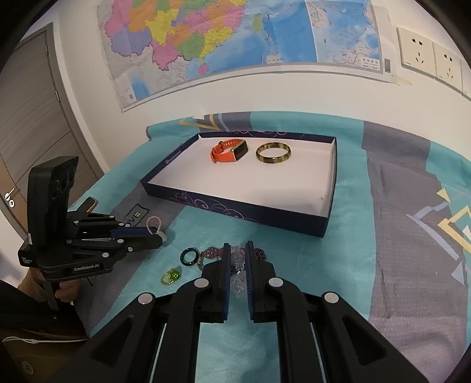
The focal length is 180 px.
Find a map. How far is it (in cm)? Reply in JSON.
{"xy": [159, 60], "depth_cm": 37.5}
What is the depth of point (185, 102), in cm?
46.1
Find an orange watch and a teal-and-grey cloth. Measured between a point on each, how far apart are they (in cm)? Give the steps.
Orange watch: at (238, 145), depth ≈ 30.5 cm
Teal-and-grey cloth: at (385, 253), depth ≈ 13.5 cm
Difference across the image ≈ 21.6 cm
Depth difference = 30.5 − 13.5 = 17.0 cm
Total distance = √(difference across the image² + depth difference²) = √(21.6² + 17.0²) = 27.5 cm
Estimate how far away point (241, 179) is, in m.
0.271
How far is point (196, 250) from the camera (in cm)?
19.8
